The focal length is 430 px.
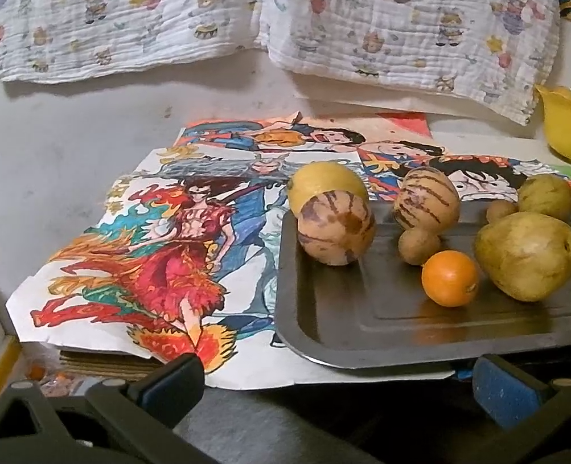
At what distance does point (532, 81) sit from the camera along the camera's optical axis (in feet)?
1.86

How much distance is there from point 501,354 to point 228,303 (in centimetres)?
15.6

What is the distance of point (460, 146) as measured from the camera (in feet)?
1.91

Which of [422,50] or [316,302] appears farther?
[422,50]

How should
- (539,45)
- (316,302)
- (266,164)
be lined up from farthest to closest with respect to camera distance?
(539,45) → (266,164) → (316,302)

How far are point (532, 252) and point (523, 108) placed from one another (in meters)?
0.51

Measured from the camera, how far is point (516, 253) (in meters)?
0.22

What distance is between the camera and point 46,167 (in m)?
0.69

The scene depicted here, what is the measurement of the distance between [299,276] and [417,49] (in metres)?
0.48

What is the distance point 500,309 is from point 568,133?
430 millimetres

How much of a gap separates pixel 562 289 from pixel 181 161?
39.1 cm

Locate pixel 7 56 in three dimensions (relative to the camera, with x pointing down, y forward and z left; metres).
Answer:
(-0.310, 0.580, 0.499)

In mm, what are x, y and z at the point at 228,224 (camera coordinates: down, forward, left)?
(-6, 343, 47)

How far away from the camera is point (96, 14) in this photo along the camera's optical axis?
563mm

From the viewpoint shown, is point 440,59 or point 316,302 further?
point 440,59

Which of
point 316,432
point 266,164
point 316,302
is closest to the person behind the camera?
point 316,432

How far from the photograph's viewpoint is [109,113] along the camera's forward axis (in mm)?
650

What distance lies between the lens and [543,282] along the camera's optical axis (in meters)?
0.21

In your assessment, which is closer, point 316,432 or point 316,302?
point 316,432

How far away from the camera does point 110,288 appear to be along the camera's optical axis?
24.6 cm

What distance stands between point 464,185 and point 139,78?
51.4 centimetres

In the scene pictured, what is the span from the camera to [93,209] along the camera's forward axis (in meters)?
0.73

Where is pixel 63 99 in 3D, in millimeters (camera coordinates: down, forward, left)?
(-229, 637, 390)
